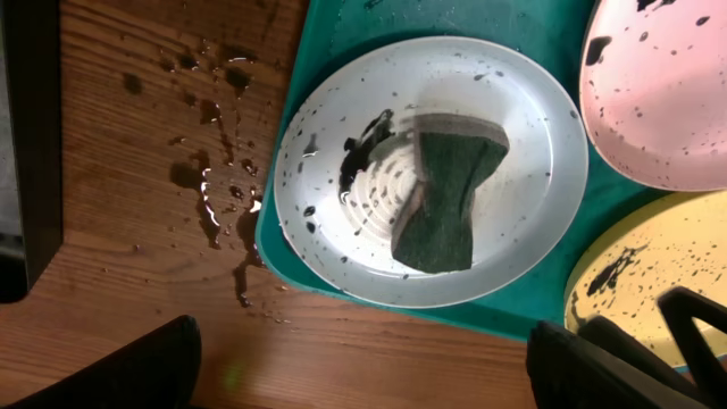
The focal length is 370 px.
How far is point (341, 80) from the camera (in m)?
0.200
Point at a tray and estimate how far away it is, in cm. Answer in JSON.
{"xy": [352, 26], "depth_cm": 19.1}
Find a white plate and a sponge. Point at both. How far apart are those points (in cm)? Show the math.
White plate: pixel (435, 74), depth ≈ 20.3 cm
Sponge: pixel (460, 142), depth ≈ 19.3 cm
Gap across the image ≈ 4.1 cm
Depth gap = 20.3 - 19.3 = 1.0 cm
Straight-line distance = √(gap across the image² + depth gap²) = √(4.1² + 1.0²) = 4.2 cm
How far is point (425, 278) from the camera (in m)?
0.282
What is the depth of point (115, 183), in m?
0.242
